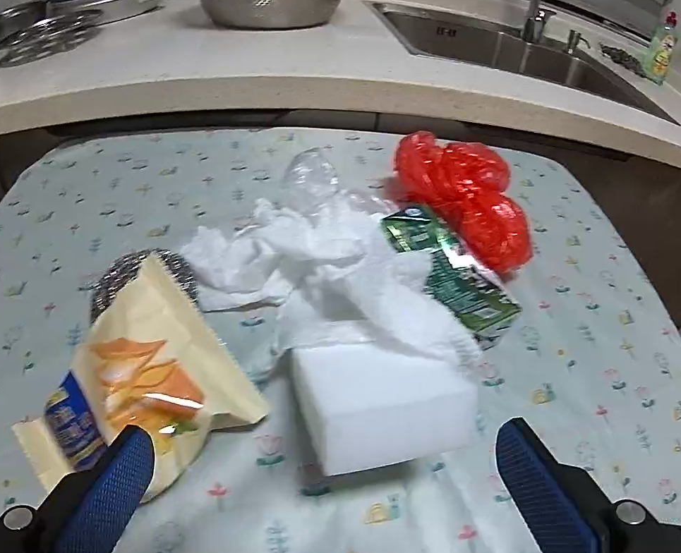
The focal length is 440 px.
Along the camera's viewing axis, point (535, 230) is 388 mm out.
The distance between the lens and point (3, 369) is 232 mm.
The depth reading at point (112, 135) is 444 mm.
